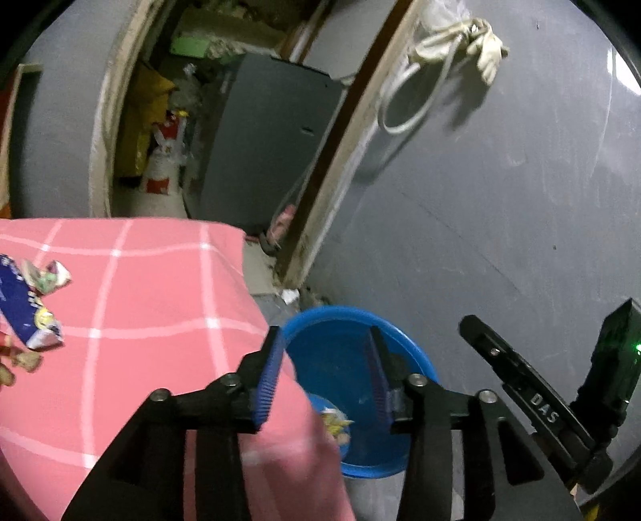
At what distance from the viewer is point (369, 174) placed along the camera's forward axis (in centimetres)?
79.6

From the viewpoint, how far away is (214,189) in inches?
36.11

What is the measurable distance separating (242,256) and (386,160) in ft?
2.19

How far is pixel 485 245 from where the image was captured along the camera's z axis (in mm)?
525

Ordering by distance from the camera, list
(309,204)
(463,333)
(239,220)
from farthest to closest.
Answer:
(239,220)
(309,204)
(463,333)

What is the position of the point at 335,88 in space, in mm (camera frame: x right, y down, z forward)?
(62, -816, 887)

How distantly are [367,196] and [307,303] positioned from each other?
1.557 ft

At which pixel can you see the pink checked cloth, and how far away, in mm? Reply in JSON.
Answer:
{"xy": [160, 301], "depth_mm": 176}

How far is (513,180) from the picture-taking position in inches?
17.38

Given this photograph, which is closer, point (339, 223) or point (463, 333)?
point (463, 333)

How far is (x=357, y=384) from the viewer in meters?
0.47

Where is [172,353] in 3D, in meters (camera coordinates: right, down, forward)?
(-0.107, 0.059, 0.145)

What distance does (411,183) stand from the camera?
69.4 cm

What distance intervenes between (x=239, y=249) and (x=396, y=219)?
582 mm

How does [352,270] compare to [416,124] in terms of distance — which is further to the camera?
[352,270]

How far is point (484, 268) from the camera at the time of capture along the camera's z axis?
1.741 ft

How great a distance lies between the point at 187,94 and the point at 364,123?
3.683 feet

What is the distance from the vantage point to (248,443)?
0.12m
